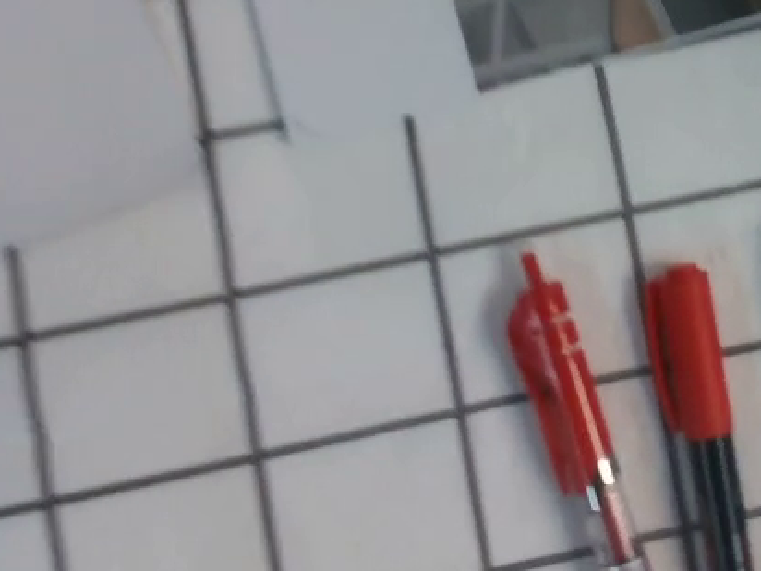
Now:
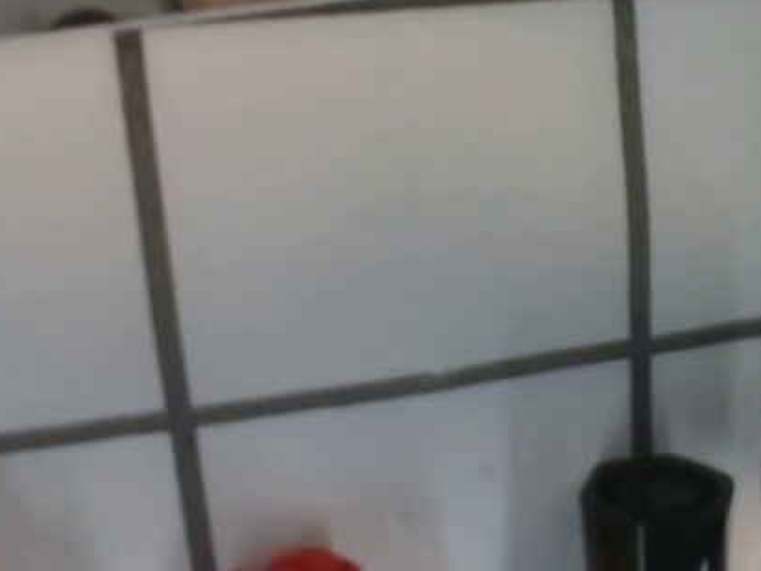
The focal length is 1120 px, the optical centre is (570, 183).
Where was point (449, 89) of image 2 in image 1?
[720, 73]
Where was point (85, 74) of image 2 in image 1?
[582, 85]
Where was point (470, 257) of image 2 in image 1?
[738, 143]
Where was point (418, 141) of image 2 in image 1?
[710, 96]
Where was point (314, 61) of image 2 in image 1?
[665, 69]
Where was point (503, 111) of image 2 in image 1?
[743, 80]
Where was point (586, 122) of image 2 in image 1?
out of view
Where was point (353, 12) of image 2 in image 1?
[678, 48]
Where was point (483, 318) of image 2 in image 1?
[747, 169]
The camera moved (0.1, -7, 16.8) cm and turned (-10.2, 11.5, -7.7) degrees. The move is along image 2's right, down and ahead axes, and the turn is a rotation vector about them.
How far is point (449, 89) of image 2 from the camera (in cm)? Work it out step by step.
Match in image 1: (720, 73)
Lens distortion: small
Corrected for the turn = (720, 73) rotated by (10.2, -11.5, 7.7) degrees = (523, -126)
Parallax in y = -126 - 89 = -215 px
Pixels from centre = -126 - 183 = -309 px
Depth = (focal length · move down - pixels from centre · move ahead) / parallax = (1120 · (-7) - (-309) · 16.8) / (-215) = (-7840 - (-5191.2)) / (-215) = -2648.8 / (-215) = 12.3 cm
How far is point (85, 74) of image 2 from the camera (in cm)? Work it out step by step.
Match in image 1: (582, 85)
Lens distortion: small
Corrected for the turn = (582, 85) rotated by (10.2, -11.5, 7.7) degrees = (379, -138)
Parallax in x = 379 - 85 = 294 px
Pixels from centre = 379 - 570 = -191 px
Depth = (focal length · move right - pixels from centre · move ahead) / parallax = (1120 · 0.1 - (-191) · 16.8) / 294 = (112 - (-3208.8)) / 294 = 3320.8 / 294 = 11.3 cm
